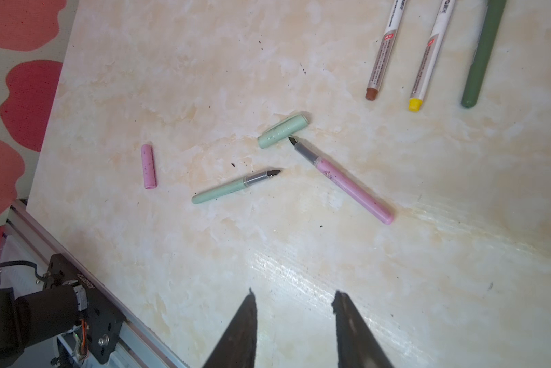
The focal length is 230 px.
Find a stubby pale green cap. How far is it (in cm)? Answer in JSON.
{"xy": [283, 130], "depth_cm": 23.9}
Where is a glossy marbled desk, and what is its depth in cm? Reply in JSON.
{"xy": [460, 263], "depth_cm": 17.9}
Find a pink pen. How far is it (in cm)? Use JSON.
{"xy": [347, 186], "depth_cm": 20.9}
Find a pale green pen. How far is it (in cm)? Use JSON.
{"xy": [233, 187], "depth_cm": 25.7}
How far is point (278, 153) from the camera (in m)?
0.249
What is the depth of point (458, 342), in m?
0.176
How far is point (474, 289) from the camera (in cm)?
17.4
